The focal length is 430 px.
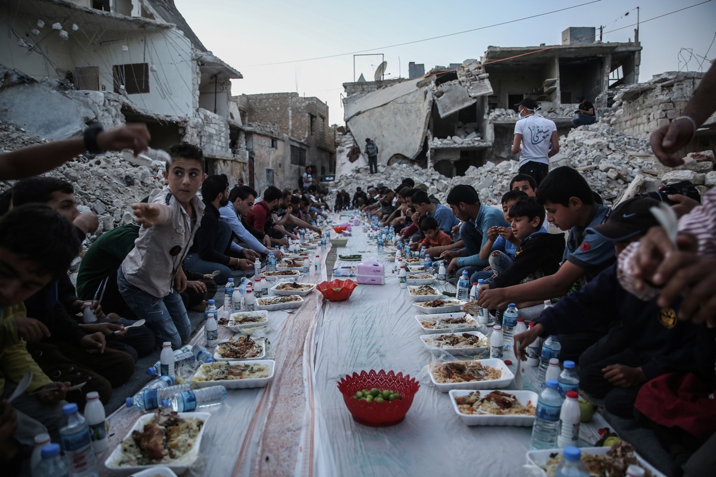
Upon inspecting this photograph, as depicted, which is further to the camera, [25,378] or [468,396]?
[468,396]

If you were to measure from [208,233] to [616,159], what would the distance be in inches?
454

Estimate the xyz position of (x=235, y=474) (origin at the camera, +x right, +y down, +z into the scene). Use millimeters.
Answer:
(-533, 1025, 1863)

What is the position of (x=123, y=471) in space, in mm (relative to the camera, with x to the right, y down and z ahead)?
(-978, 973, 1786)

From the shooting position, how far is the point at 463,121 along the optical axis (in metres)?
25.0

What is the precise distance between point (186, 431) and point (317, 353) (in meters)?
1.26

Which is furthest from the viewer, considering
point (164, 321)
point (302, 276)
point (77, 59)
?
point (77, 59)

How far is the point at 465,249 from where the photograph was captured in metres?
5.84

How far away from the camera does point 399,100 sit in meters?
24.6

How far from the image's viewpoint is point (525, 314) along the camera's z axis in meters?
3.61

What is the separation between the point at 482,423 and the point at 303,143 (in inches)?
1205

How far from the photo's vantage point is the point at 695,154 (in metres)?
10.6

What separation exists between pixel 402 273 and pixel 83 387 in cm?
334

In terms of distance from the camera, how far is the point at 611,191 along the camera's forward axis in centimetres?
1086

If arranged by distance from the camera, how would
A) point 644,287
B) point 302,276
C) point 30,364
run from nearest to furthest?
point 644,287 → point 30,364 → point 302,276

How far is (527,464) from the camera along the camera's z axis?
178 cm

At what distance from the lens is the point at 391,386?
239 cm

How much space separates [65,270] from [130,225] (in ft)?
6.01

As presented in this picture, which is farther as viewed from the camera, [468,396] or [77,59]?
[77,59]

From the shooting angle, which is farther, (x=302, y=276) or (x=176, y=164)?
(x=302, y=276)

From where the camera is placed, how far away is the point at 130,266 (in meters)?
3.33

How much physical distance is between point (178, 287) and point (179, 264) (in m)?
0.30

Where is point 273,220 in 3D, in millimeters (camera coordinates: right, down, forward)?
(-1812, -391, 9203)
